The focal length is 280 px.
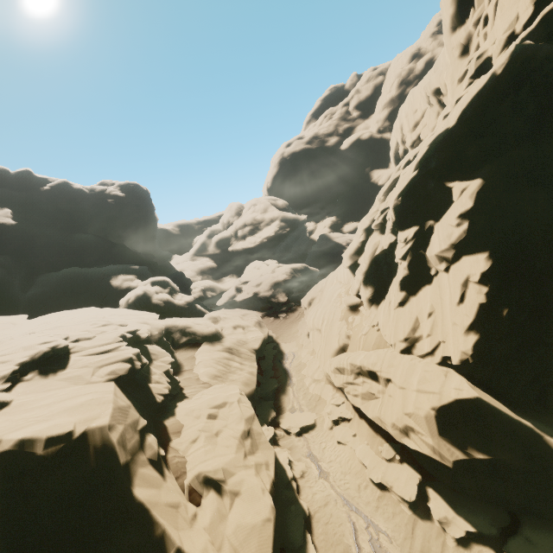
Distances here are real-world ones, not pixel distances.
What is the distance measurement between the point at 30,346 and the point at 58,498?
29.8 ft

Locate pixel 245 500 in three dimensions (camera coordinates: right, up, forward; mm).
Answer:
(-1308, -9560, 11789)

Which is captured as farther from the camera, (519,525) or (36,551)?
(519,525)

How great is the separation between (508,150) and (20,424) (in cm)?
2303

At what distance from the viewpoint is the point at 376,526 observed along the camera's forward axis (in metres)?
12.8

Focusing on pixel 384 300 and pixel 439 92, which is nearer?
pixel 384 300

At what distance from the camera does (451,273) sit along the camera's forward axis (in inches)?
551

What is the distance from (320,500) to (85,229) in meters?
57.4

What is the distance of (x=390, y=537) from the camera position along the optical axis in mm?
12289

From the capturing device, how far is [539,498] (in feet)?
36.4

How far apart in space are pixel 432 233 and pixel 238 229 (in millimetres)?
67216

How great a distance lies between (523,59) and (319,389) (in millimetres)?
23210

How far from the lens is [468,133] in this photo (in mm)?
13078

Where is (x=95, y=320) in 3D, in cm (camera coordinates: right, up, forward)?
(-1282, -315, 1958)

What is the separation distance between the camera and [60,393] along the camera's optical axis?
12555 millimetres

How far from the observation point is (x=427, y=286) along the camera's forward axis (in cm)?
1627

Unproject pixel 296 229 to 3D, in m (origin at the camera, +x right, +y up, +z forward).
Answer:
(5.56, 12.89, 75.69)

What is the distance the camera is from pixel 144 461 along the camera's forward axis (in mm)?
11695

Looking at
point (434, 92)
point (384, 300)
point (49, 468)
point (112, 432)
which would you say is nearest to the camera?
point (49, 468)

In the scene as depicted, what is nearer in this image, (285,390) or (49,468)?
(49,468)

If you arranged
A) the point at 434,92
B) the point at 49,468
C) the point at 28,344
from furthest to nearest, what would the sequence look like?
the point at 434,92 > the point at 28,344 > the point at 49,468

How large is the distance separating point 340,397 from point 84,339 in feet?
58.9

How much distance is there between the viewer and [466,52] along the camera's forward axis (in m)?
22.0
